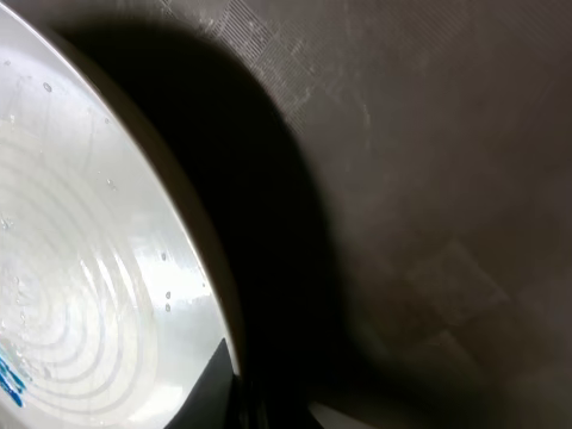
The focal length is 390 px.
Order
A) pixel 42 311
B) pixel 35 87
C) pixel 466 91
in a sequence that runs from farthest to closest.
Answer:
pixel 42 311
pixel 35 87
pixel 466 91

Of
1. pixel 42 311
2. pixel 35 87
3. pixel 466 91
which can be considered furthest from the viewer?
pixel 42 311

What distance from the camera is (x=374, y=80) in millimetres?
70

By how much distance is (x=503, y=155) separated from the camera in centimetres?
6.4

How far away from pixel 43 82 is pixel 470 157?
92 mm

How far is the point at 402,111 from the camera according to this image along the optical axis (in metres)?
0.069

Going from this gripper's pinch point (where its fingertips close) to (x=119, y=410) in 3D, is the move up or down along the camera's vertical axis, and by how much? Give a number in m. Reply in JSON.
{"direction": "down", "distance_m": 0.025}

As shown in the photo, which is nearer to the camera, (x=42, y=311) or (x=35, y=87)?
(x=35, y=87)

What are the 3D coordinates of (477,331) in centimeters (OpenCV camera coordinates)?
(3.4, 2.1, 7.3)

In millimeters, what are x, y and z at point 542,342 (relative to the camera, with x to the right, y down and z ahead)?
(42, 21, 69)

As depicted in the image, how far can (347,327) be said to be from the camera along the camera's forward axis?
0.280 feet

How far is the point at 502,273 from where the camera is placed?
0.068 meters

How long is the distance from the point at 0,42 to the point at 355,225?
94 millimetres

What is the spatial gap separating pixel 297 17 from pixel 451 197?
0.141 ft

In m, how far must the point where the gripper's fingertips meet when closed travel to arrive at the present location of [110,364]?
0.043

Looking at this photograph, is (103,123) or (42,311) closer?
(103,123)

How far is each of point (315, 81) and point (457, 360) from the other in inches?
2.32

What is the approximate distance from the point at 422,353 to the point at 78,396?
10.8cm

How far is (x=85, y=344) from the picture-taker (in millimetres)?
109

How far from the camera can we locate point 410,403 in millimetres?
83

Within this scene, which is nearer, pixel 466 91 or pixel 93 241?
pixel 466 91

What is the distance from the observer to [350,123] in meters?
0.073

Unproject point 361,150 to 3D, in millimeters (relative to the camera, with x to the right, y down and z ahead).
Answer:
(14, -12, 74)

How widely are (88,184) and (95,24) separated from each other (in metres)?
0.043

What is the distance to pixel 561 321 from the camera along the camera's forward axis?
0.066m

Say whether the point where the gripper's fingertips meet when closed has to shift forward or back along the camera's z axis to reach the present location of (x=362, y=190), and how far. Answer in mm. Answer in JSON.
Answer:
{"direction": "back", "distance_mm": 19}

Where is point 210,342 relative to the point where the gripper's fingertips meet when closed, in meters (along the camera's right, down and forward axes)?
(-0.008, -0.004, -0.004)
